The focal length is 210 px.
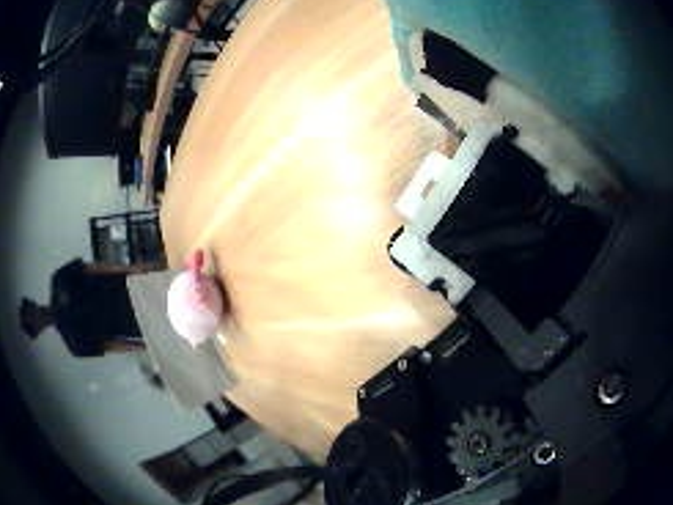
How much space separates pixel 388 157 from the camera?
116 millimetres

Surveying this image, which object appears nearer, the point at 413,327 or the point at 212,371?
the point at 413,327

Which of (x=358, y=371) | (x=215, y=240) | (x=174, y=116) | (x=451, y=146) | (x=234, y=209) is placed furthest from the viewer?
(x=174, y=116)

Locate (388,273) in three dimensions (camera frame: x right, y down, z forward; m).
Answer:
(0.035, 0.014, 0.138)

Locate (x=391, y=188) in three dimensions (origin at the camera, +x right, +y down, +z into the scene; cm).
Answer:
(3.4, -4.0, 12.1)

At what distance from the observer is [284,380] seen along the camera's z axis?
0.28 m

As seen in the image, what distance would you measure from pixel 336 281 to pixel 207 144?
0.30 metres

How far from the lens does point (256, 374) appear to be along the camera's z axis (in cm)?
34.7

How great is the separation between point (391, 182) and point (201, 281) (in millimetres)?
306

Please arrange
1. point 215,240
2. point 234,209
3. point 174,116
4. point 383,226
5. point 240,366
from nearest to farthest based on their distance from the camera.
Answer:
point 383,226, point 234,209, point 215,240, point 240,366, point 174,116

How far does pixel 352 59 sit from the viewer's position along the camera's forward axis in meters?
0.11

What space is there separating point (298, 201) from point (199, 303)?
0.23m

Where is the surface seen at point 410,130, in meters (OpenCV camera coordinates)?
(0.044, -0.071, 0.104)

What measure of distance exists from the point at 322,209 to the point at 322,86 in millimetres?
99

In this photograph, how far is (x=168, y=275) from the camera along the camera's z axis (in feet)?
1.36

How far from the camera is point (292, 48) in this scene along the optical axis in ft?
0.44

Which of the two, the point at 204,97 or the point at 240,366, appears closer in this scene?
the point at 204,97

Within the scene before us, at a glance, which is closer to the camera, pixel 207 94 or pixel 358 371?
pixel 358 371

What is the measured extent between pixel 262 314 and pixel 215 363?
12.74 inches

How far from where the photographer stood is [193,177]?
0.33 m

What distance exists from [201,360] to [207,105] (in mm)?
532

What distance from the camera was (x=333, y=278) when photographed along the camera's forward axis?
16.9cm

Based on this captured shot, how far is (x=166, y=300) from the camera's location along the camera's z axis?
397 millimetres
